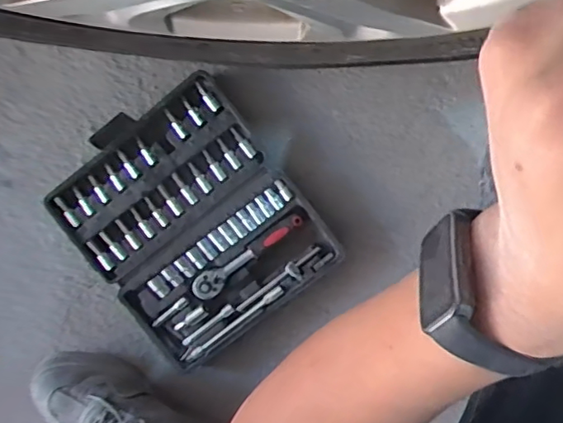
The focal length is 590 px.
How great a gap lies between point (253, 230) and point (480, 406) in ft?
0.997

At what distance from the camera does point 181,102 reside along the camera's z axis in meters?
0.581

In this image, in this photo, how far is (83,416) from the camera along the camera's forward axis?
59.2cm

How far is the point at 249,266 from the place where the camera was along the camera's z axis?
23.98 inches

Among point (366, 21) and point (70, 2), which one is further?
point (366, 21)

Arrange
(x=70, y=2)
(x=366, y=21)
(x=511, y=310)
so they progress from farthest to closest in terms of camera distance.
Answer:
(x=366, y=21), (x=70, y=2), (x=511, y=310)

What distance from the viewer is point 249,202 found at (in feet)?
1.944

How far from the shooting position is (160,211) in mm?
592

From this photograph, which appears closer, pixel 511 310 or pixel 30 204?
pixel 511 310

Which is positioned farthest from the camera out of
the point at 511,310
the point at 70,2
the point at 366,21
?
the point at 366,21

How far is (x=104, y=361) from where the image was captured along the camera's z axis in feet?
2.079

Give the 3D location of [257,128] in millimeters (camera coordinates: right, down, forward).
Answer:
(-25, -84, 598)

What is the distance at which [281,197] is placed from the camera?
595 millimetres

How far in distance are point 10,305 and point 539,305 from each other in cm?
60.0

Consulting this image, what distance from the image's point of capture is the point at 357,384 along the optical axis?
252 mm

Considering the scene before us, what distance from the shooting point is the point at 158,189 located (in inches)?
23.59

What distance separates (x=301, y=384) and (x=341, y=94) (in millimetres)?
376

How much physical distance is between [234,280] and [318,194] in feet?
0.404

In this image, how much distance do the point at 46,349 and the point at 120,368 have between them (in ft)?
0.278

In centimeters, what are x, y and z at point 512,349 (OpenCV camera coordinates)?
(7.5, 4.5, 19.3)

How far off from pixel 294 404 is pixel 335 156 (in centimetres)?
35.1

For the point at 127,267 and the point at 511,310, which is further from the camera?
the point at 127,267

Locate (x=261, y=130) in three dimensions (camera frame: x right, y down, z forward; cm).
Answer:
(-2.0, -8.2, 59.9)
